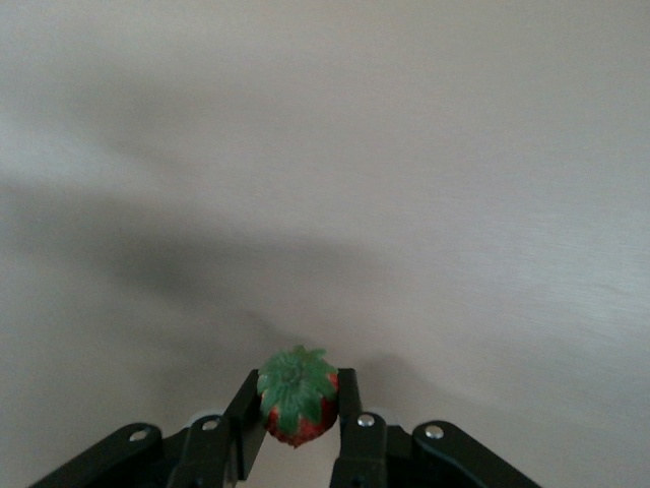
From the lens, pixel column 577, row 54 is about 19.4 centimeters away.
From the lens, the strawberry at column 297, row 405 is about 11.6 centimeters away.
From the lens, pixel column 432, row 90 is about 20.7 centimeters away.
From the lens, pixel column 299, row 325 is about 21.2 centimeters away.
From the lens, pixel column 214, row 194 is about 22.5 centimeters away.
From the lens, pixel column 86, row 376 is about 23.3 centimeters away.
